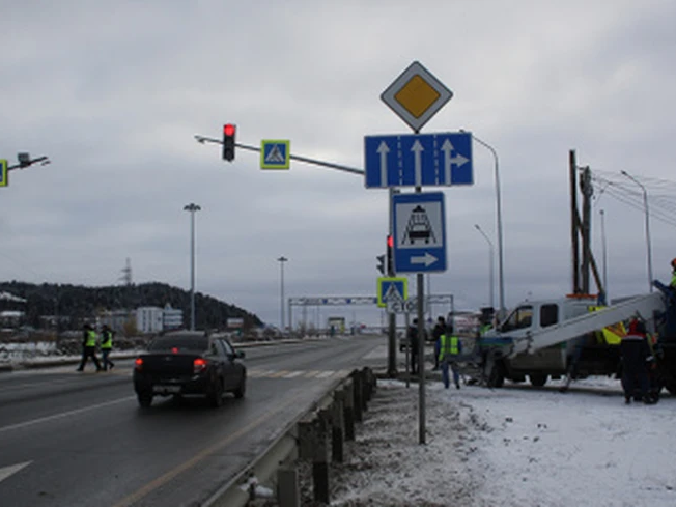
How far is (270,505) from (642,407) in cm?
909

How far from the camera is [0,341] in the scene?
54104 mm

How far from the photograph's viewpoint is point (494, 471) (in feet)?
25.8

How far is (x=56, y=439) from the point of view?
10.8 m

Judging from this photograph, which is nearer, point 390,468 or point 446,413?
point 390,468

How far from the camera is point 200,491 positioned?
763cm

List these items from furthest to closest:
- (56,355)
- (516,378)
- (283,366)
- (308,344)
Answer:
(308,344)
(56,355)
(283,366)
(516,378)

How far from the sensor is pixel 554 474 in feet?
25.0

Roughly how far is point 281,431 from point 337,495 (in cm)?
491

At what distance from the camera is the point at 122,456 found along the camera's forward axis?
9.51 metres

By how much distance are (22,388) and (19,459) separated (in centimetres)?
1117

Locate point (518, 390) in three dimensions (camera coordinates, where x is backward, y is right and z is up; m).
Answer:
(-18.57, 4.39, -3.33)

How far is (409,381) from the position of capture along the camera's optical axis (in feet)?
69.4

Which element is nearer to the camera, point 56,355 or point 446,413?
point 446,413

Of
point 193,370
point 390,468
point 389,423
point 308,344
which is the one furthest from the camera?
point 308,344

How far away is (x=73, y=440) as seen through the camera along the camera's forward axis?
10780 millimetres

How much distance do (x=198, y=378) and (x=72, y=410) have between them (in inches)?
97.0

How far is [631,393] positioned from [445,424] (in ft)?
15.2

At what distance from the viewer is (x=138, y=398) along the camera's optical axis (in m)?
15.8

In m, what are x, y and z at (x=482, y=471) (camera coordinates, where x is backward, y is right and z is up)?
(-7.89, 1.49, -2.25)

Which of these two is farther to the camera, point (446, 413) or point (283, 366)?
point (283, 366)

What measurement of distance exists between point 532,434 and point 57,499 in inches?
245

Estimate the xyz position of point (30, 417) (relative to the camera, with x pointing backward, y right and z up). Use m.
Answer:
(-13.20, -5.40, -2.88)
